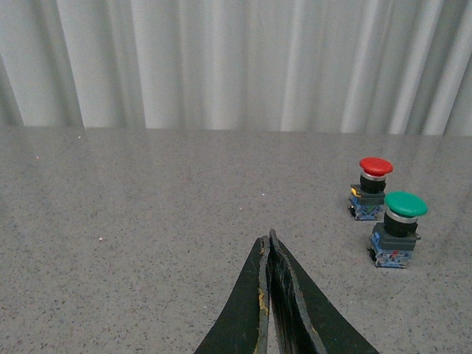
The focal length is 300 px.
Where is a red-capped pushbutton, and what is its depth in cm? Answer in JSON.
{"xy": [374, 166], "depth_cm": 34.8}
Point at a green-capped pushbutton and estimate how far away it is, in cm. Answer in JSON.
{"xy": [405, 204], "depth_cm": 27.4}
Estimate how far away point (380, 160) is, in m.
0.360
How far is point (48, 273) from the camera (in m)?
0.295
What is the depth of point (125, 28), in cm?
60.4
